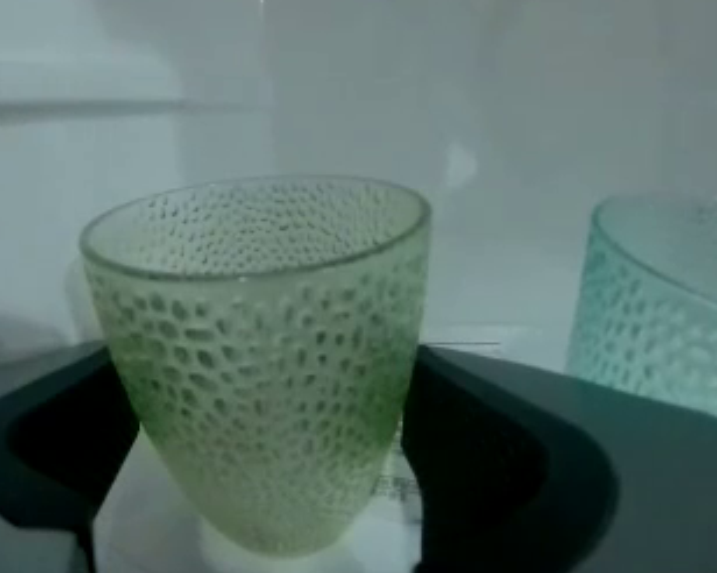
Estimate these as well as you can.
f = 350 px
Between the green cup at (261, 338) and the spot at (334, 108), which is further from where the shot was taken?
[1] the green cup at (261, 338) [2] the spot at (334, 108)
2

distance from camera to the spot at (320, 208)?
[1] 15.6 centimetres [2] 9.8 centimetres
2

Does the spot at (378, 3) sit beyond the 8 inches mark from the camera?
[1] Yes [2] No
2

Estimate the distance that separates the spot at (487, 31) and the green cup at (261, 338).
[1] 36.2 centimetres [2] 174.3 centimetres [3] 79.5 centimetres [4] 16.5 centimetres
4

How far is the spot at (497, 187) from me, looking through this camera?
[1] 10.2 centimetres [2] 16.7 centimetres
2

